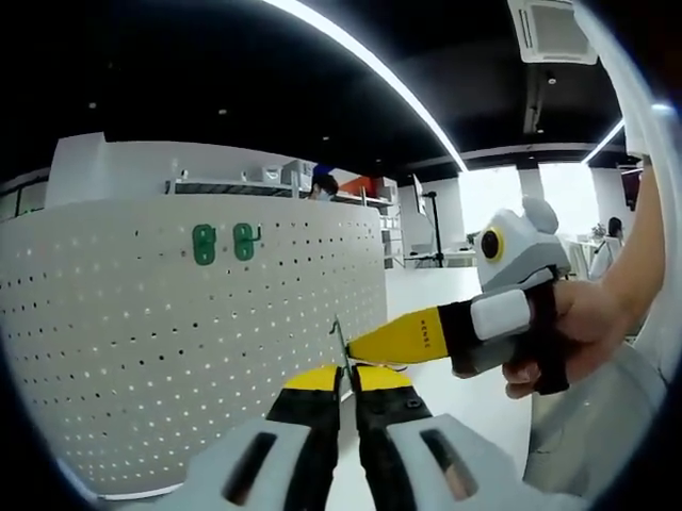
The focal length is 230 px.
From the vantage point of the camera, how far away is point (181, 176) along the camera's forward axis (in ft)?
5.39

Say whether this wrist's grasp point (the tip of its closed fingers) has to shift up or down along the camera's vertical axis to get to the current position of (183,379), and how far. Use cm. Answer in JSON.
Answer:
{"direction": "down", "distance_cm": 8.2}

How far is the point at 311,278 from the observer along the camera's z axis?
13.25 inches

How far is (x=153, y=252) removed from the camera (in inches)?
6.56

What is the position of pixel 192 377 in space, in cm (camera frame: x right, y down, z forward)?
(-17.1, 13.2, 18.6)

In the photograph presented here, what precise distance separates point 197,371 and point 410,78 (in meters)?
3.17

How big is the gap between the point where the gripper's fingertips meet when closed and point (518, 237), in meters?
0.14

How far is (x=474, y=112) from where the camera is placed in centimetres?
258.9

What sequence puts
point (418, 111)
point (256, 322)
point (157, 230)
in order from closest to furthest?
point (157, 230) < point (256, 322) < point (418, 111)

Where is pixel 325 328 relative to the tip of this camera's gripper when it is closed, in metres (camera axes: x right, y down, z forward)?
(-0.027, 0.061, 0.232)

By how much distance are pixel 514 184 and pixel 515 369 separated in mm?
5968

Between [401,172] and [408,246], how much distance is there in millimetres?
1773

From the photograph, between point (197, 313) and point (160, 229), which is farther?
point (197, 313)

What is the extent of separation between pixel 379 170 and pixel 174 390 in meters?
5.22

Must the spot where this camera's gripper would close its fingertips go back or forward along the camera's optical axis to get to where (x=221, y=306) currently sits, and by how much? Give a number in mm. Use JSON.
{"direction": "forward", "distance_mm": 101}

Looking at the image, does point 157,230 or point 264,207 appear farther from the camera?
point 264,207

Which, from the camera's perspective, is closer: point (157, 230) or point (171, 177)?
point (157, 230)

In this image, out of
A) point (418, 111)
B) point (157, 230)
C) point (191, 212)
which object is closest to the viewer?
point (157, 230)

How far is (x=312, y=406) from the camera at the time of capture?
2.88 inches

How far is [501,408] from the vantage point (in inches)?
10.08

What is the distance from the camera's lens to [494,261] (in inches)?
5.86

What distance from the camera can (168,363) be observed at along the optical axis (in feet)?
0.55

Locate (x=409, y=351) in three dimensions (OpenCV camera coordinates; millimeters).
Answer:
(32, 44, 100)

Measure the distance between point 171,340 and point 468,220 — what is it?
5.67 m

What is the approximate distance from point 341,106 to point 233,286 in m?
3.09

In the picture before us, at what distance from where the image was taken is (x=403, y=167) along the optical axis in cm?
480.5

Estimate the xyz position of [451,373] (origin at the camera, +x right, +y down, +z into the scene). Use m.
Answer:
(0.237, 0.249, 0.412)
